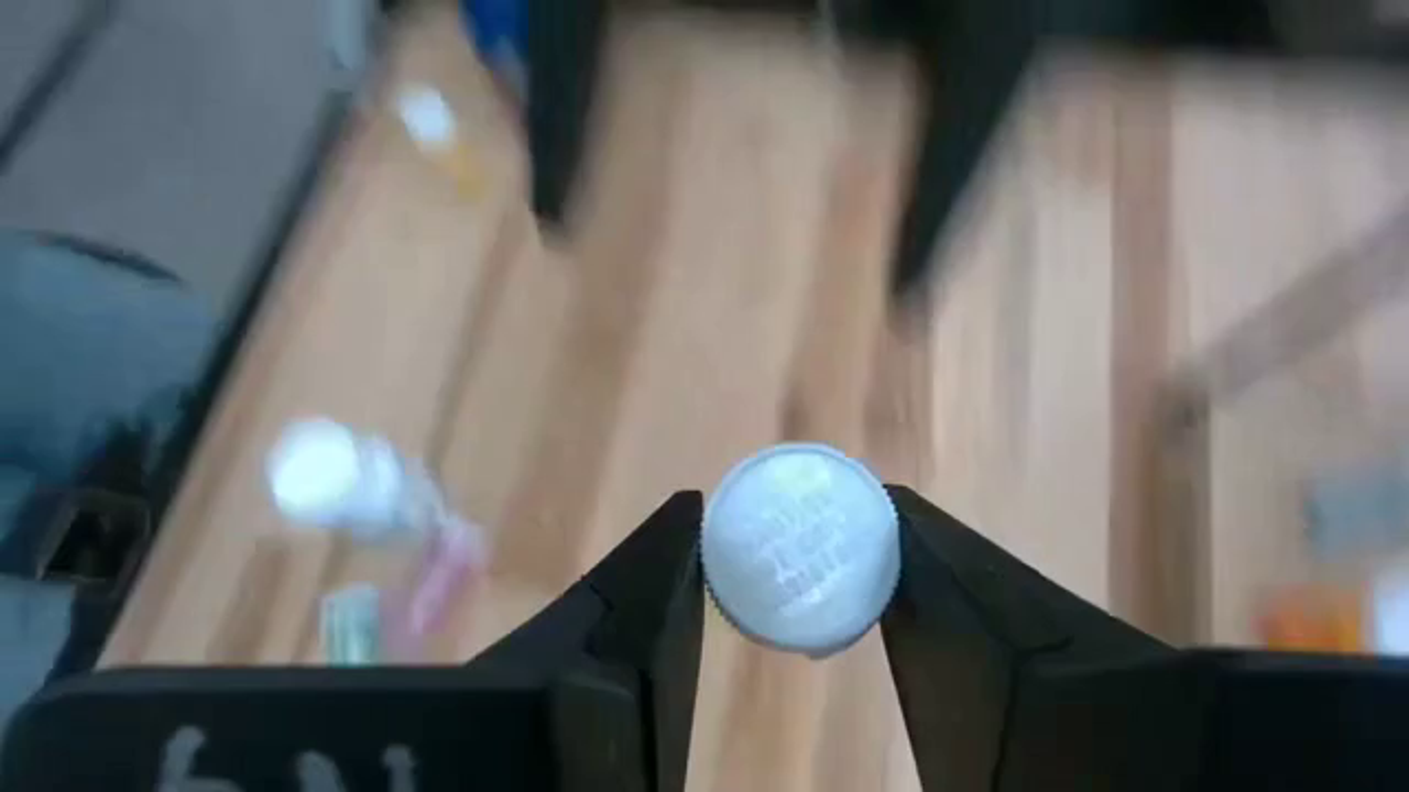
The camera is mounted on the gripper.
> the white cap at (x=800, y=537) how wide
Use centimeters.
2.5
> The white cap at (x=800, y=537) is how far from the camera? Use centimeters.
8.8
